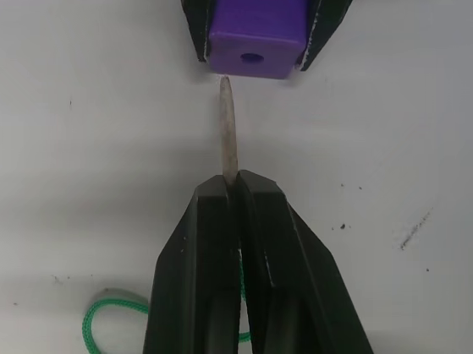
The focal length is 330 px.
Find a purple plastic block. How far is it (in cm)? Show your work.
Location: (259, 25)
Endpoints: (215, 11), (306, 20)
Size in pixels = √((306 − 215)² + (20 − 11)²) = 91 px
True size ≈ 2.7 cm
Depth = focal length × true size ÷ size in pixels = 330 × 2.7 ÷ 91 = 9.8 cm
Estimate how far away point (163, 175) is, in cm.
12.1
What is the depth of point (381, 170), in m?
0.116
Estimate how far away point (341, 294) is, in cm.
5.9
